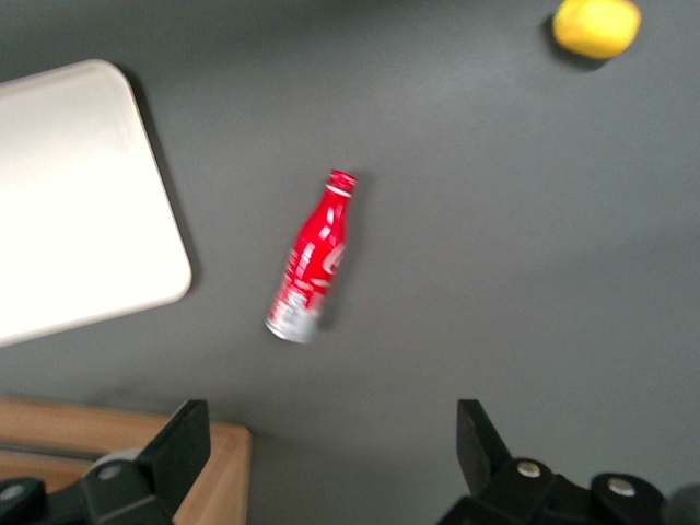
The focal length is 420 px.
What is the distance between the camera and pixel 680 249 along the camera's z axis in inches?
18.69

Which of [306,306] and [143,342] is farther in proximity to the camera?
[143,342]

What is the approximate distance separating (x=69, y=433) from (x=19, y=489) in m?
0.472

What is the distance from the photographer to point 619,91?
0.446 metres

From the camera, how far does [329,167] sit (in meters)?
0.461

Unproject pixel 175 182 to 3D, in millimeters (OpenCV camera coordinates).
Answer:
(-199, -90, 465)

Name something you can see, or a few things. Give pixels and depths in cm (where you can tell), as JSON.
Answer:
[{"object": "tray", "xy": [78, 196], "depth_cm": 46.4}, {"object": "cabinet", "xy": [121, 453]}]

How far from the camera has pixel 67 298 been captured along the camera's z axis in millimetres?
484

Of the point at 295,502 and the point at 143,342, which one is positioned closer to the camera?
the point at 143,342

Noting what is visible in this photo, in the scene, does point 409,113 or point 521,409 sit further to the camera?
point 521,409

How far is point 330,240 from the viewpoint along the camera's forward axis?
1.426 feet

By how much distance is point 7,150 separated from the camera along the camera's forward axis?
45.7cm

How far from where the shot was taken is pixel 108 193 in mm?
463

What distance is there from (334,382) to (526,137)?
353 millimetres

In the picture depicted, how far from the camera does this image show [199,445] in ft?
0.435

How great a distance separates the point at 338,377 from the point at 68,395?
0.331m

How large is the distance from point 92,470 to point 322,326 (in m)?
0.397

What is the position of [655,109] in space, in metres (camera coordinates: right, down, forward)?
(0.323, -0.165, 0.449)
